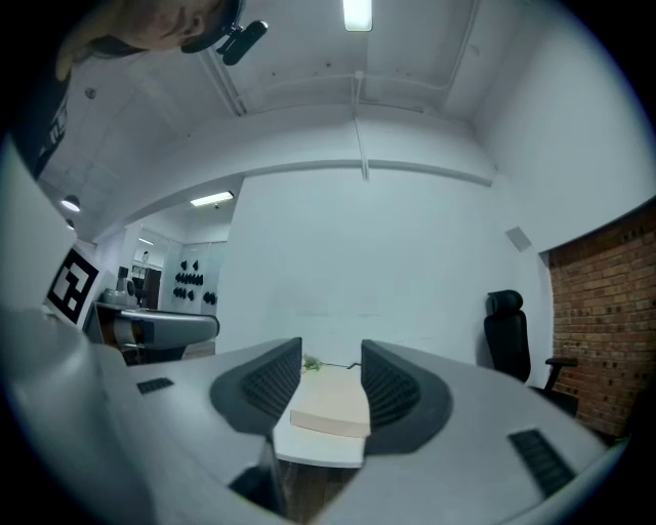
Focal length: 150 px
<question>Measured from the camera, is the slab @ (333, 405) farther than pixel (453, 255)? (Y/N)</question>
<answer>N</answer>
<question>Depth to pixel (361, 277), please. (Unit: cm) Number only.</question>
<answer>89.5</answer>
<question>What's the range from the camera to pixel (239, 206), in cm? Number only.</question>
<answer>110.2</answer>
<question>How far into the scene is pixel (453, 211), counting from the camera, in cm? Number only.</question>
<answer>95.6</answer>
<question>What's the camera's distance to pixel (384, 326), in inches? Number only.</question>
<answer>32.0</answer>
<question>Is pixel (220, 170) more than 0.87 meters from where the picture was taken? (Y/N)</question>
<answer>Y</answer>
